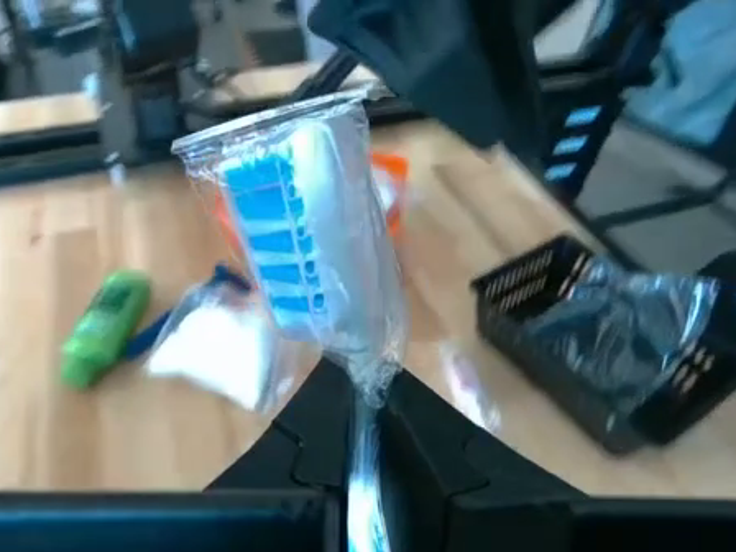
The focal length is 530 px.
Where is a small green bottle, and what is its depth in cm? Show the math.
Pixel: (94, 347)
Endpoints: (70, 385), (140, 274)
Span in the image = √((140 - 70)² + (385 - 274)²) = 131 px
True span ≈ 9.9 cm
Depth = focal length × true span / span in the image = 530 × 9.9 / 131 = 40.1 cm
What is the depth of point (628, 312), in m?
0.374
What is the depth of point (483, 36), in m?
0.209
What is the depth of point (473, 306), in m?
0.443
